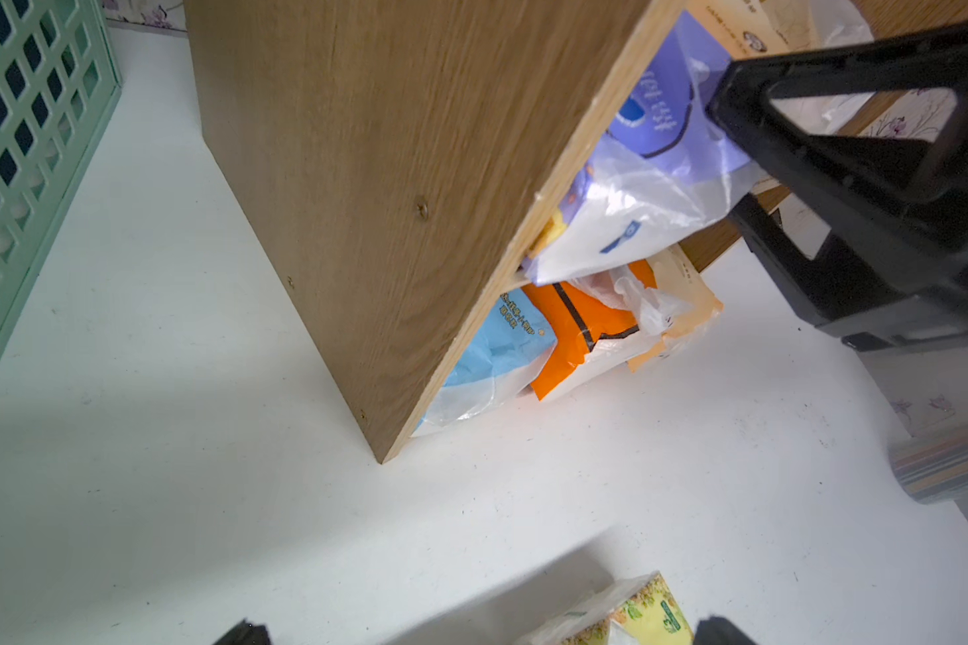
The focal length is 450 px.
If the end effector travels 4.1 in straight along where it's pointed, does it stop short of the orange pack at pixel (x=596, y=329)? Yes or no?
Yes
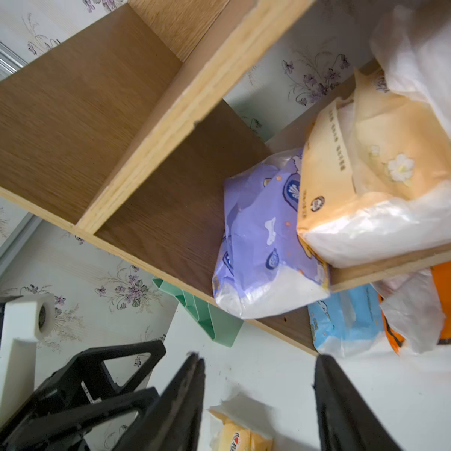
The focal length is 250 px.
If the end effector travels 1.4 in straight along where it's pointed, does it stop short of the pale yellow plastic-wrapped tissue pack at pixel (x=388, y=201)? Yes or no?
Yes
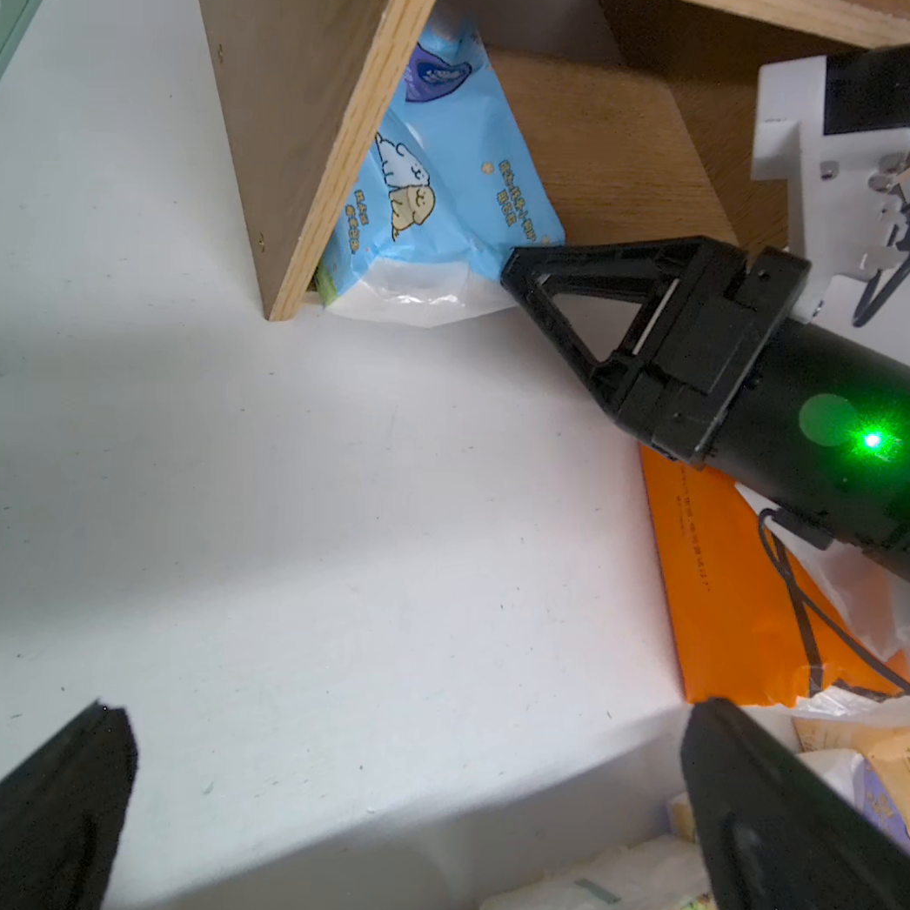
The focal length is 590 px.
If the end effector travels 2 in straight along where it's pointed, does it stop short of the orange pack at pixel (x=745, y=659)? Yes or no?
Yes
